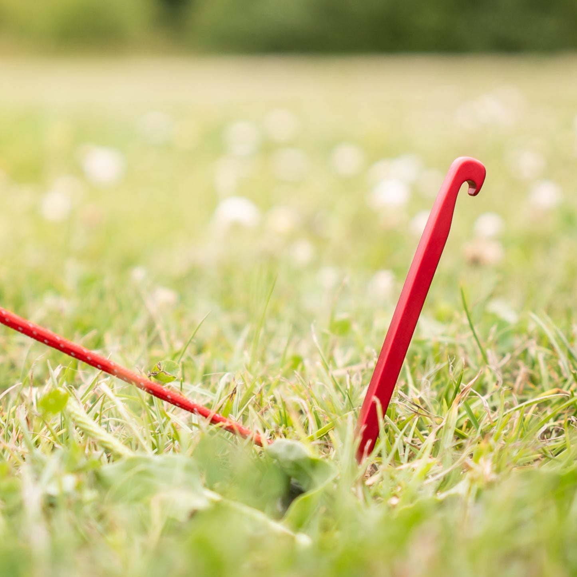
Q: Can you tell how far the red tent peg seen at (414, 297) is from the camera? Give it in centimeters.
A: 36.6 cm.
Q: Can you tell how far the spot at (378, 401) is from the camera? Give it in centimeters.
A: 36.6 cm.
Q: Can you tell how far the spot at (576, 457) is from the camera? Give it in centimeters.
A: 37.7 cm.
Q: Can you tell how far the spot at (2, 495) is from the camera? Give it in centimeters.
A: 34.6 cm.
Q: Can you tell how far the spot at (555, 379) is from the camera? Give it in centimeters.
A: 45.9 cm.
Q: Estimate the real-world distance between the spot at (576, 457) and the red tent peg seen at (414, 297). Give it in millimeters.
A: Around 92 mm, point to point.
